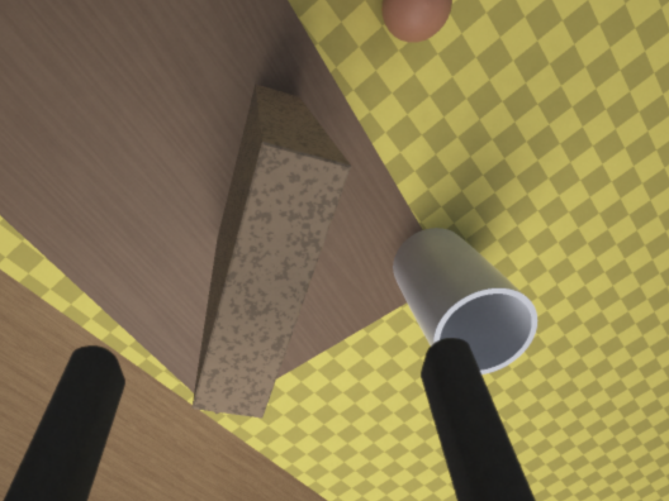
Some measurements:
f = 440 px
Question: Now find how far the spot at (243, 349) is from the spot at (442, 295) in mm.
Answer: 163

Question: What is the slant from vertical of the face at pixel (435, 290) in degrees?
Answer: 1

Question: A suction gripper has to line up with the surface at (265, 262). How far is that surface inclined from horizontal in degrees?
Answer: 0

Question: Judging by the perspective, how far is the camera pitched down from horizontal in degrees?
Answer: 61

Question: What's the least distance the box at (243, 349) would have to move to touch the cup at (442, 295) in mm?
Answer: 114

